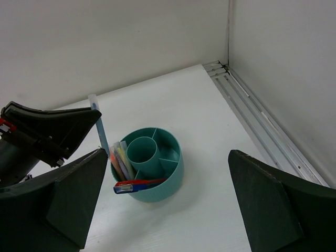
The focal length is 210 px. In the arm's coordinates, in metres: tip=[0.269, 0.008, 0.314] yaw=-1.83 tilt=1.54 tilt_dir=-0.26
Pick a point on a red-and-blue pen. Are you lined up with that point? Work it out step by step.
Red-and-blue pen: at (137, 184)
Spot straight below the gripper: (197, 239)
Offset right in the picture ≈ -0.093 m
Offset up in the picture ≈ 0.077 m
Picture right, in the arm's axes = (cos(yaw), sin(yaw)) = (cos(-1.83), sin(-1.83)) = (-0.256, -0.967)
Picture up, in the arm's axes = (-sin(yaw), cos(yaw)) = (0.967, -0.256)
Move = offset right × picture right + offset up × picture up = -0.093 × (-0.256, -0.967) + 0.077 × (0.967, -0.256) = (0.098, 0.070) m
Target = tip + move = (0.269, 0.008) + (0.098, 0.070) = (0.367, 0.078) m
Length of the move = √(0.098² + 0.070²) = 0.120 m
Lined up (within 0.02 m)? 0.120 ≥ 0.02, so no
